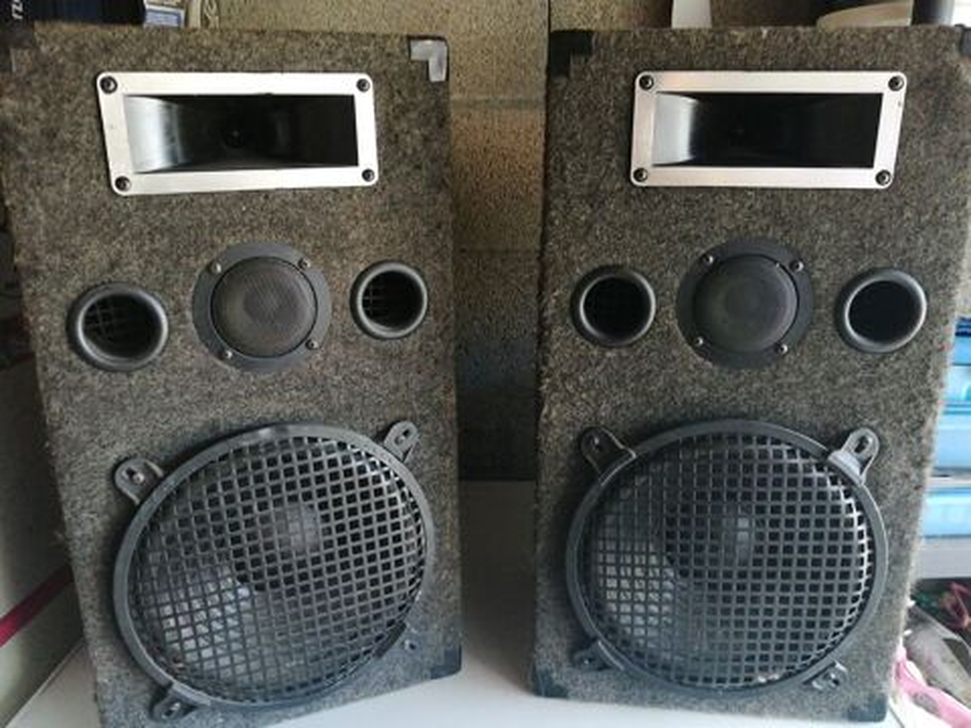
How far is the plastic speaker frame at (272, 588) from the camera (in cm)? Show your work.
Edge pixels: (112, 569), (432, 569)
True size ≈ 27.8 cm
Apparent size = 432 - 112 = 320 px
Focal length ≈ 730 px
Depth = focal length × true size / apparent size = 730 × 27.8 / 320 = 63.4 cm
